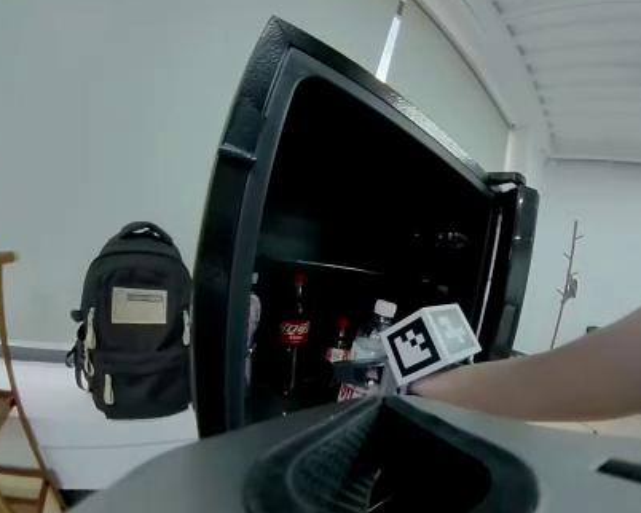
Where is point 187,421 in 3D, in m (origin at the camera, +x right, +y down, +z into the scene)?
(-0.402, 0.445, 0.581)

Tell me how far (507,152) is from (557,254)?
1435 millimetres

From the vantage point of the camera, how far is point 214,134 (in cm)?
76.3

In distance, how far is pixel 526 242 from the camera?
0.275 metres

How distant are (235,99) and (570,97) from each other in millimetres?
3165

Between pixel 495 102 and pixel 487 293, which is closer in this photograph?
pixel 487 293

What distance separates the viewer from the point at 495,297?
0.297 m

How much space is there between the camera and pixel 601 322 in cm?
148.2

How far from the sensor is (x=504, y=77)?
1.440 metres

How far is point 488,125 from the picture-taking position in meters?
1.661

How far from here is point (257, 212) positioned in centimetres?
15.5

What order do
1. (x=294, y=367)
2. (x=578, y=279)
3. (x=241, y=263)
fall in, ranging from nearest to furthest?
(x=241, y=263) → (x=294, y=367) → (x=578, y=279)

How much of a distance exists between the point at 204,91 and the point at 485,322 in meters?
0.997

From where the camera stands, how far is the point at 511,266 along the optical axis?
0.279 m

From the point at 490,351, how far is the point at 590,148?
3663 millimetres

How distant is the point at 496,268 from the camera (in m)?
0.301

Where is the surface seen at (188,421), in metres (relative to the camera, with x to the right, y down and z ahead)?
(-0.399, 0.446, 0.583)

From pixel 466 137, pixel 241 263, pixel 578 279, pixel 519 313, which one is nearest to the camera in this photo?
pixel 241 263

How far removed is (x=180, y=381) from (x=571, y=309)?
139.02 inches

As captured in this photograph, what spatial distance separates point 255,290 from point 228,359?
31.9cm

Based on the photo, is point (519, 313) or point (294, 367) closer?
point (519, 313)

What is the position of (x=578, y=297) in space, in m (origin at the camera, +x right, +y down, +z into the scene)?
(2.964, 0.414, 1.764)

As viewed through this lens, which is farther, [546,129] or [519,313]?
[546,129]
